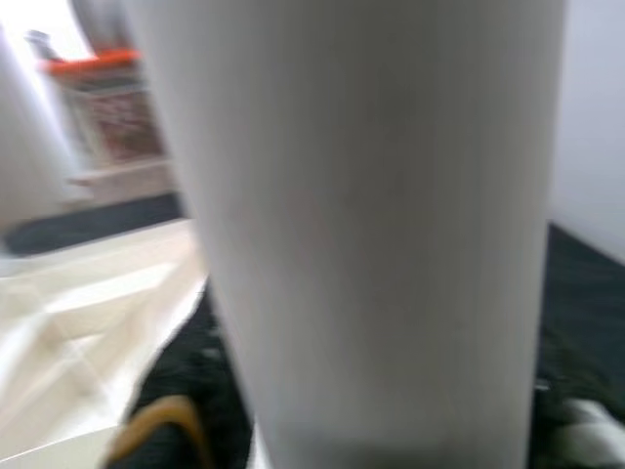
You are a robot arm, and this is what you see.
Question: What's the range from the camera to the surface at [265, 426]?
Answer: 6.7 centimeters

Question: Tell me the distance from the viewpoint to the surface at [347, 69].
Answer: 4.2 centimeters

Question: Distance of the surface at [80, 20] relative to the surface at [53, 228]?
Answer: 53.0 centimeters

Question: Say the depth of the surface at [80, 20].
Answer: 90.9 centimeters

